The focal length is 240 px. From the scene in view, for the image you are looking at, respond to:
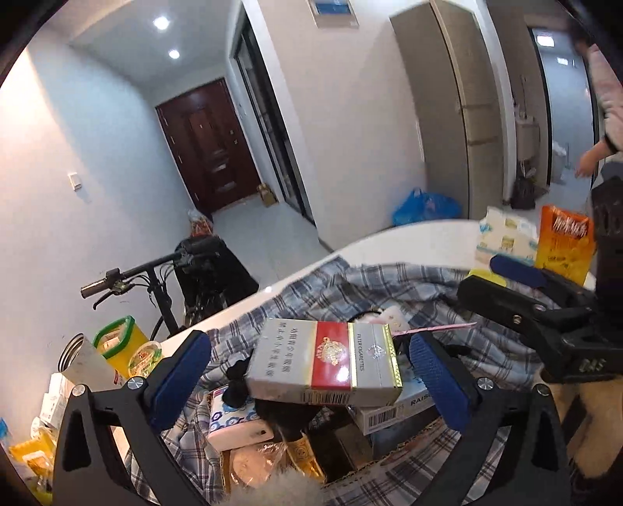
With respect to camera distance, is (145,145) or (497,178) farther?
(145,145)

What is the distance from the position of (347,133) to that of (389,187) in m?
0.534

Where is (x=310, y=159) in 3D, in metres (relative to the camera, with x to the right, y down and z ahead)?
(-0.005, -0.645, 1.394)

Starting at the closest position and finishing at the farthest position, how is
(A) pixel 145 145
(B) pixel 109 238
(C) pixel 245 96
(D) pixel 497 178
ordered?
(B) pixel 109 238 → (D) pixel 497 178 → (A) pixel 145 145 → (C) pixel 245 96

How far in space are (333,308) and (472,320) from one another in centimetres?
21.4

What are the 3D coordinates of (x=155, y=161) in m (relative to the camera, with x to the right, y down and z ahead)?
(-1.796, -1.169, 2.153)

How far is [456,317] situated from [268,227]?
2.594m

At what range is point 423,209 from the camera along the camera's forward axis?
1.600 m

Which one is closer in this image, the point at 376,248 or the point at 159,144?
the point at 376,248

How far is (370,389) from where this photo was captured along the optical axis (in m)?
0.115

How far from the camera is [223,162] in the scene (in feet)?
11.485

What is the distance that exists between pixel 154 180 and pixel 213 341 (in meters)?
2.378

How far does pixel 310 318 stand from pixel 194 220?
3060 mm

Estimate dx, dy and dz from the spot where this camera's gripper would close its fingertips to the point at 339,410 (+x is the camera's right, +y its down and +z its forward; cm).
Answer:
(2.4, 8.7, 4.1)

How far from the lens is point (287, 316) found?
40.1cm

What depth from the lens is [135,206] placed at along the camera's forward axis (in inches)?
55.53

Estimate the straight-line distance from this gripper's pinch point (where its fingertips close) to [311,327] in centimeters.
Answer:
1.8

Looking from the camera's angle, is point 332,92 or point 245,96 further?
point 245,96

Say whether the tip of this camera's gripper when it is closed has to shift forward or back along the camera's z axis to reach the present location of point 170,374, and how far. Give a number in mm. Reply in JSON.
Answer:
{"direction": "back", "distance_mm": 60}

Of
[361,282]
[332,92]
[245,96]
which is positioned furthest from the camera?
[245,96]

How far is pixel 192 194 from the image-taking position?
11.599 feet

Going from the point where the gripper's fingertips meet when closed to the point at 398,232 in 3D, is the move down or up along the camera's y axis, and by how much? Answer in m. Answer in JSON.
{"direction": "up", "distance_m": 0.105}

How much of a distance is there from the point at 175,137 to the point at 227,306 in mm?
3347

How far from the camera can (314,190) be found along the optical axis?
5.234 ft

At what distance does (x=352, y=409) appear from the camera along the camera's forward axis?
135 millimetres

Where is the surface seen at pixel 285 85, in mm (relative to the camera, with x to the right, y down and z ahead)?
(-149, -1046, 1118)

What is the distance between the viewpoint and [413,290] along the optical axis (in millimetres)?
338
